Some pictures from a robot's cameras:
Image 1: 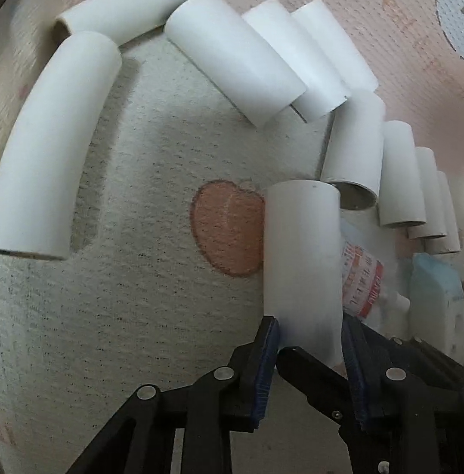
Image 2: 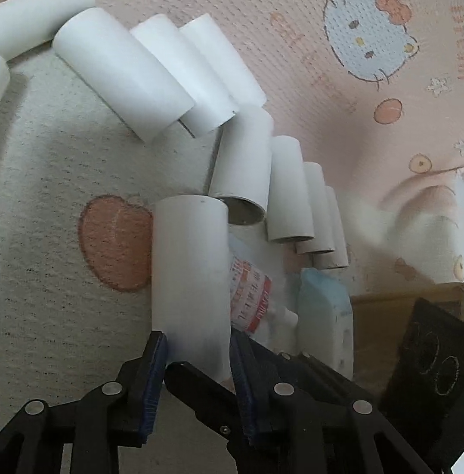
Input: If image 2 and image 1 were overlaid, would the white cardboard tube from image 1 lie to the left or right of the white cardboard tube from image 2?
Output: right
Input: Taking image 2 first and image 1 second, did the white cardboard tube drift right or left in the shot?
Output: right
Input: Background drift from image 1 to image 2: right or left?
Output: left
